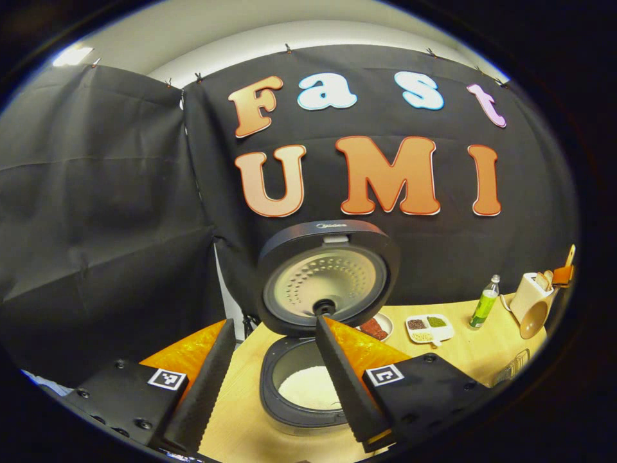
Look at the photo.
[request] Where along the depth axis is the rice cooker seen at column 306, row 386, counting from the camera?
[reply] Roughly 314 millimeters
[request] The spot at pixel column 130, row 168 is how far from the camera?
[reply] Roughly 521 millimeters
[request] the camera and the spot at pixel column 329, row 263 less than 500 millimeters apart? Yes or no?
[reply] Yes
